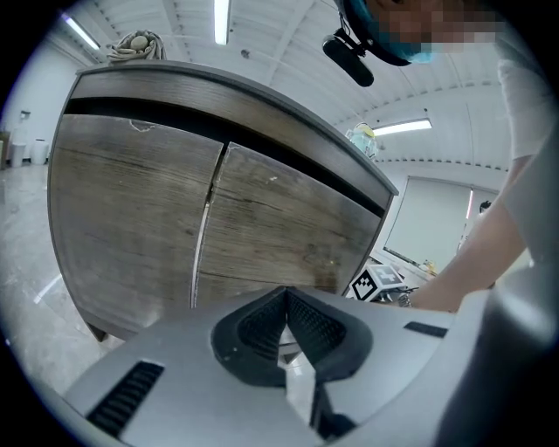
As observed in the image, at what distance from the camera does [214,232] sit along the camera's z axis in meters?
0.177

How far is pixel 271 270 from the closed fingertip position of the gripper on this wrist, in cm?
12.4

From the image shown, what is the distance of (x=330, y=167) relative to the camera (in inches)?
7.92

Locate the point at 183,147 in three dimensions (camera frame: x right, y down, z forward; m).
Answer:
(-0.123, -0.095, 0.132)

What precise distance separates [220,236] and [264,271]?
3.82 inches

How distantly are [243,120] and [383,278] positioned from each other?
1.112 feet

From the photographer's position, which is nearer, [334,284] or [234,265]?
[234,265]

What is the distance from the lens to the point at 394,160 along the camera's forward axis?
112.07 inches

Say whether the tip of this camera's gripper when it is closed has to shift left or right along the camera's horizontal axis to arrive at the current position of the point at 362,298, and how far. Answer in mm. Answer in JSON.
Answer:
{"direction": "right", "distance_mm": 147}

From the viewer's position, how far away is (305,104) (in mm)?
2359

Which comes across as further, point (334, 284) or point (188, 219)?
point (334, 284)

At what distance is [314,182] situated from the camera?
0.673ft

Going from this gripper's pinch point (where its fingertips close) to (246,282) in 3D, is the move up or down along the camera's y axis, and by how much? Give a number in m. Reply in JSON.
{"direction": "down", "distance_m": 0.053}

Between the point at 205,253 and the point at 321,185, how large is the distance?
0.214m

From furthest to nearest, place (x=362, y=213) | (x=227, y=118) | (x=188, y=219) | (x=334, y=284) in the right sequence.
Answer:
1. (x=334, y=284)
2. (x=362, y=213)
3. (x=188, y=219)
4. (x=227, y=118)

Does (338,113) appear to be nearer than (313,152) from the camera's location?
No

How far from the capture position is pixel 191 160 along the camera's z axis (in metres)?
0.140

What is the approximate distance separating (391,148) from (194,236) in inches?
163.55

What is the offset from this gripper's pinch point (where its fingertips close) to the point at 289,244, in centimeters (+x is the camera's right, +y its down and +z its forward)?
(0.7, -1.7, 11.3)

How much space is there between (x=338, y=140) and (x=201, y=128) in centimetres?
20.5

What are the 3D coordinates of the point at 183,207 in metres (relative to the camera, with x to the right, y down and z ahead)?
(-0.130, -0.020, 0.153)

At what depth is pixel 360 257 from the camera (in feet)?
1.001

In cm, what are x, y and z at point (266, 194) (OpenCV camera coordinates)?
(-2.0, -4.1, 18.6)

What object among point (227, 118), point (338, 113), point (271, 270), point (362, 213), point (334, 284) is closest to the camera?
point (227, 118)

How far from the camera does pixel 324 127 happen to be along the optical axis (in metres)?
0.172

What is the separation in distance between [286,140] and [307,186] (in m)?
0.076

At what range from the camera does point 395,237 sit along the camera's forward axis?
2720 mm
